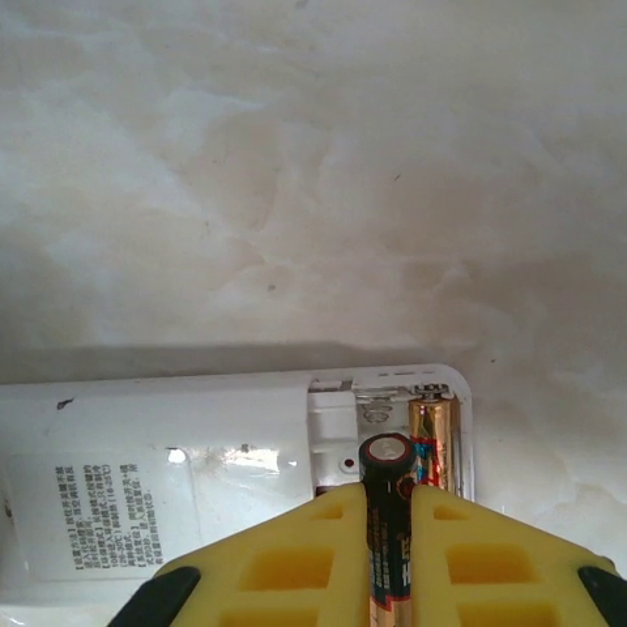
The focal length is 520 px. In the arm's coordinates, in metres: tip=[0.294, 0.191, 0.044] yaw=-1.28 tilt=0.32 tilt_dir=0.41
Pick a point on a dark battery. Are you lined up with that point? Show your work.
Dark battery: at (387, 453)
Spot straight below the gripper: (389, 499)
Error right in the image ~ 0.000 m
Error up in the image ~ 0.007 m
Image right, in the arm's axes = (cos(yaw), sin(yaw)) = (cos(-1.28), sin(-1.28)) = (0.287, -0.958)
Image up, in the arm's axes = (-sin(yaw), cos(yaw)) = (0.958, 0.287)
Move = error right * image right + error up * image up = 0.000 * (0.287, -0.958) + 0.007 * (0.958, 0.287) = (0.007, 0.002) m
New position = tip + move = (0.294, 0.191) + (0.007, 0.002) = (0.301, 0.193) m
Length of the move = sqrt(0.007**2 + 0.002**2) = 0.007 m
Lined up (within 0.02 m)? 0.007 < 0.02, so yes
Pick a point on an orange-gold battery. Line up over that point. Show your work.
Orange-gold battery: at (433, 412)
Spot straight below the gripper: (389, 499)
Error right in the image ~ 0.010 m
Error up in the image ~ 0.012 m
Image right, in the arm's axes = (cos(yaw), sin(yaw)) = (cos(-1.28), sin(-1.28)) = (0.287, -0.958)
Image up, in the arm's axes = (-sin(yaw), cos(yaw)) = (0.958, 0.287)
Move = error right * image right + error up * image up = 0.010 * (0.287, -0.958) + 0.012 * (0.958, 0.287) = (0.014, -0.006) m
New position = tip + move = (0.294, 0.191) + (0.014, -0.006) = (0.308, 0.185) m
Length of the move = sqrt(0.014**2 + (-0.006)**2) = 0.015 m
Already lined up (within 0.02 m)? 0.015 < 0.02, so yes
